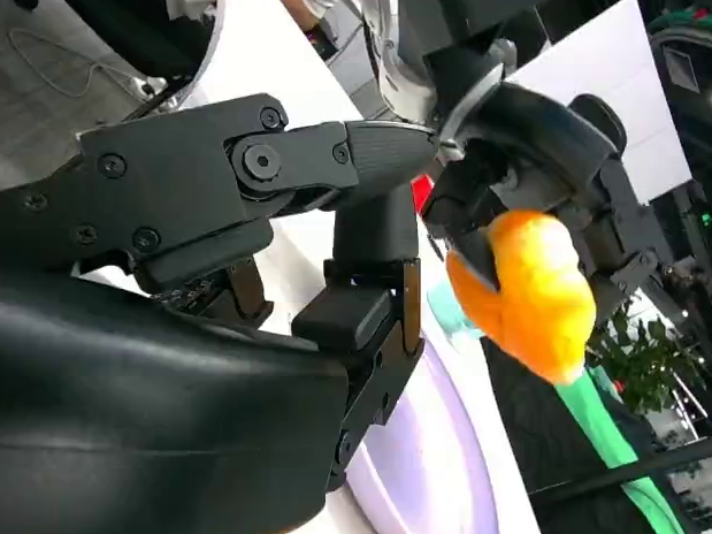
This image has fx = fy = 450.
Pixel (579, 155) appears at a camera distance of 18.3 cm.
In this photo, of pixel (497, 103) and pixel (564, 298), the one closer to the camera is pixel (564, 298).
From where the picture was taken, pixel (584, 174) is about 18.4 cm away.
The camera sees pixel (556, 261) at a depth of 17.2 cm.
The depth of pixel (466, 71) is 18.7 cm.
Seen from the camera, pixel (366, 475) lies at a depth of 19.7 cm.
